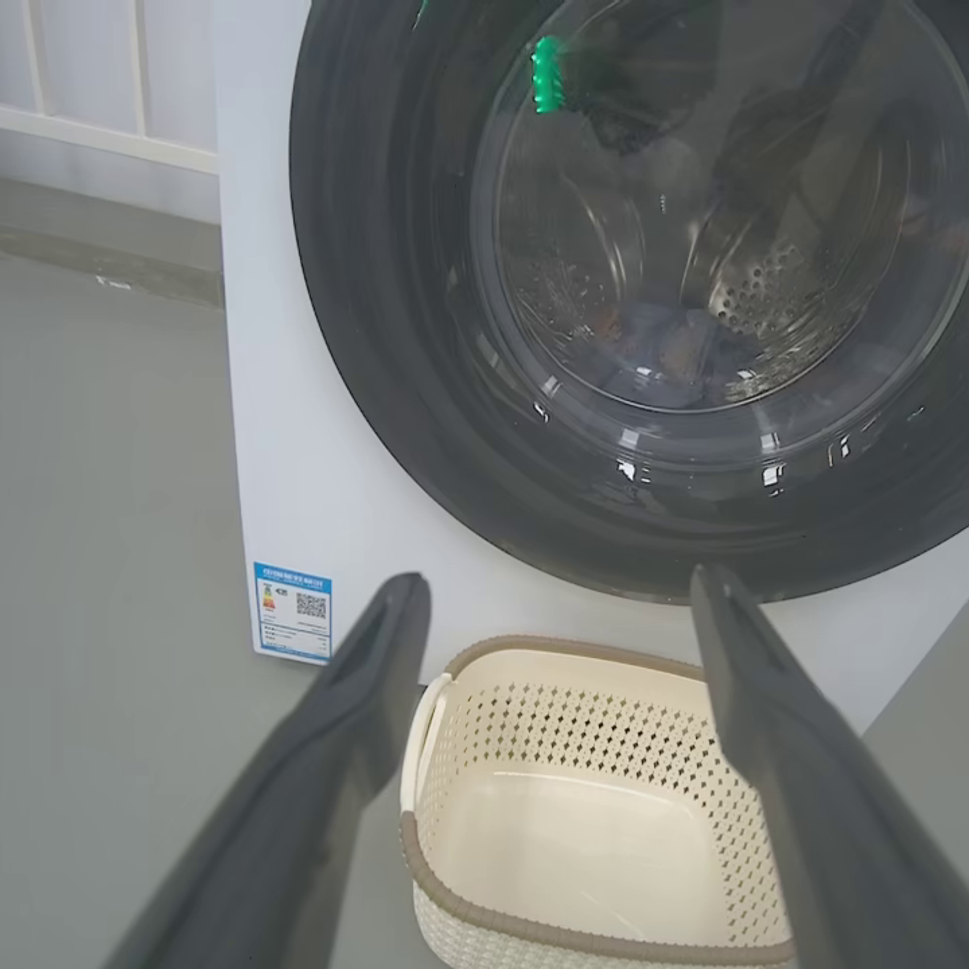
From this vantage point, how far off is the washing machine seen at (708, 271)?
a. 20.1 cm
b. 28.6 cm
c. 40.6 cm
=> c. 40.6 cm
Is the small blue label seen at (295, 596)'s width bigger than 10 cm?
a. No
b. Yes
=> a. No
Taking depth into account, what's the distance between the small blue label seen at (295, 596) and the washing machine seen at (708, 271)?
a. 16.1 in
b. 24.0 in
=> a. 16.1 in
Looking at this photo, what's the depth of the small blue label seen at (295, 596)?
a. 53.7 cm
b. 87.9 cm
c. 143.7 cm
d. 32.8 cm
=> a. 53.7 cm
